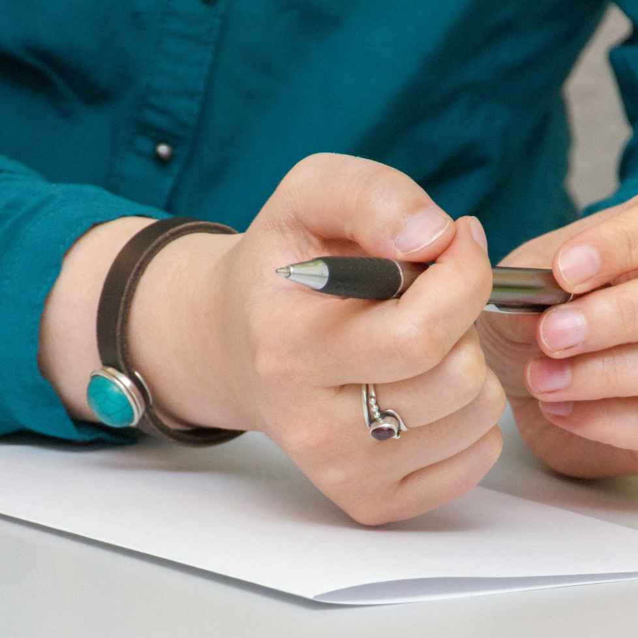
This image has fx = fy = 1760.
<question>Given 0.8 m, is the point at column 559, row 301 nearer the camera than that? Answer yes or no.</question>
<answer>yes</answer>
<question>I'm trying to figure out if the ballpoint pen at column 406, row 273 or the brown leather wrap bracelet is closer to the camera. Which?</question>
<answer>Pretty sure it's the ballpoint pen.</answer>
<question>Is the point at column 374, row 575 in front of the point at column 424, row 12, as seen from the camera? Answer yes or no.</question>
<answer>yes</answer>
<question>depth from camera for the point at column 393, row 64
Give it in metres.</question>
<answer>It's roughly 0.687 m from the lens.</answer>
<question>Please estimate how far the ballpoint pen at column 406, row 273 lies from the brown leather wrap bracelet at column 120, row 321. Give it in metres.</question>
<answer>My estimate is 0.110 m.</answer>
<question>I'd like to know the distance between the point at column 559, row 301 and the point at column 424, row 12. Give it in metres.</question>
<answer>About 0.238 m, straight-line.</answer>
